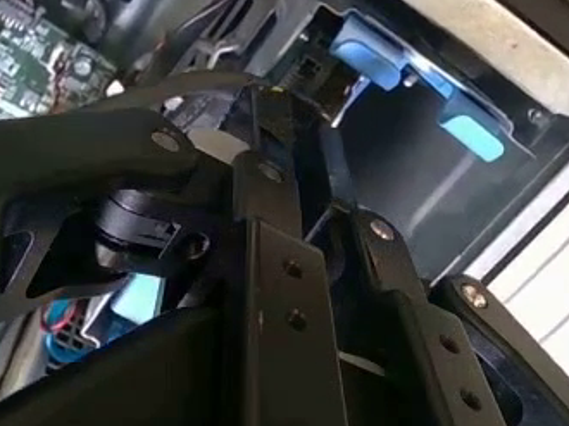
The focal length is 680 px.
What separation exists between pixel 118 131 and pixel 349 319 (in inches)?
1.85

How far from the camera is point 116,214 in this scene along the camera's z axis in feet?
0.34

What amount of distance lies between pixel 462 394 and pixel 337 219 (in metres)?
0.05

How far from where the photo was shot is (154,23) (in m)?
0.29

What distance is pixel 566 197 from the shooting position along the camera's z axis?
0.534ft

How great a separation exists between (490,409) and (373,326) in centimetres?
2.2

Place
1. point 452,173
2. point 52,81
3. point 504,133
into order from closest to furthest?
point 504,133 < point 452,173 < point 52,81

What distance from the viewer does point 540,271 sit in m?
0.38

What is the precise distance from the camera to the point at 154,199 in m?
0.10

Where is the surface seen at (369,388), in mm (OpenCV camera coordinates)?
(11, 23, 90)

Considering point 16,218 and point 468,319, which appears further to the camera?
point 468,319

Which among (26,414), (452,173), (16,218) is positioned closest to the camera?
(26,414)

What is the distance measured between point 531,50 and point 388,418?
9.1cm

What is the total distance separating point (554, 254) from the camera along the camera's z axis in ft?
1.24

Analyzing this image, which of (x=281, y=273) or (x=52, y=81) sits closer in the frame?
(x=281, y=273)

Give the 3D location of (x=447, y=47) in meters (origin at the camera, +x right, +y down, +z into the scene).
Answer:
(0.036, -0.036, 0.149)

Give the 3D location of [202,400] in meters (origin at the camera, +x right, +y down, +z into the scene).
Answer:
(-0.009, 0.021, 0.076)

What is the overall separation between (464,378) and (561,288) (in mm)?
329

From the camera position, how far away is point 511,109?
167 millimetres

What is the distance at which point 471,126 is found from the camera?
0.16 m

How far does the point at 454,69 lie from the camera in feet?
0.53

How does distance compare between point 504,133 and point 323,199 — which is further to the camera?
point 504,133
